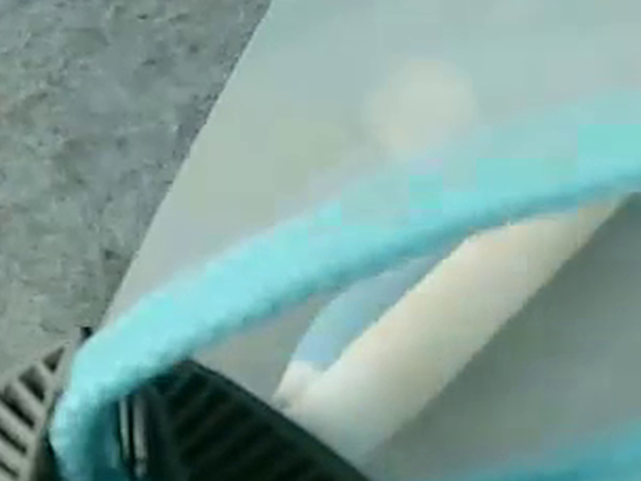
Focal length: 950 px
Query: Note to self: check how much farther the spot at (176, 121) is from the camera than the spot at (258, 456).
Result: about 5.7 inches
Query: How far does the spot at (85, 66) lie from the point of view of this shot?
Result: about 10.3 inches
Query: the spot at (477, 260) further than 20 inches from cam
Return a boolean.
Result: false
